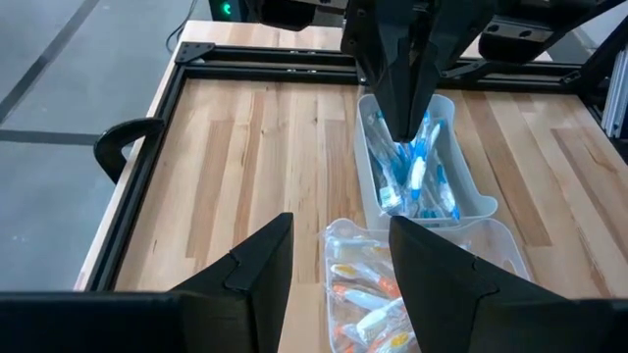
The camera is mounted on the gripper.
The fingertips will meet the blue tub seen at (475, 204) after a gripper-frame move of 18.2 centimeters to the right, 10.4 centimeters down and 25.6 centimeters forward.
